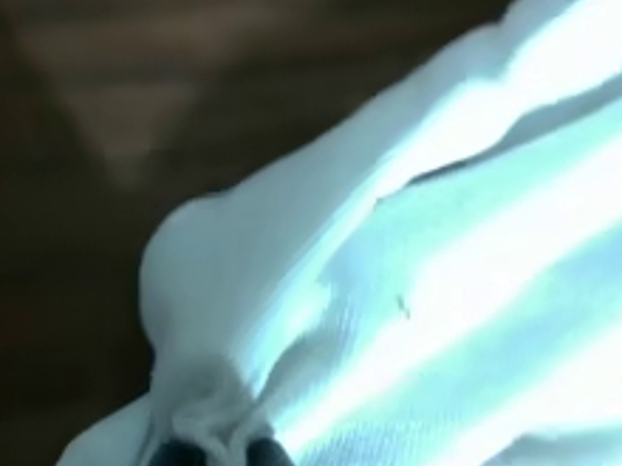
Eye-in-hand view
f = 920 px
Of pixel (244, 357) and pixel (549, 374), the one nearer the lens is pixel (244, 357).
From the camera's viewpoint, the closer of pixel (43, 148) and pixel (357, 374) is pixel (43, 148).
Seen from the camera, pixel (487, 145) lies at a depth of 11.6 centimeters.
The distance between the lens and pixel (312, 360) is 10.4 centimeters.
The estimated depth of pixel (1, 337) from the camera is 8.6 centimeters.
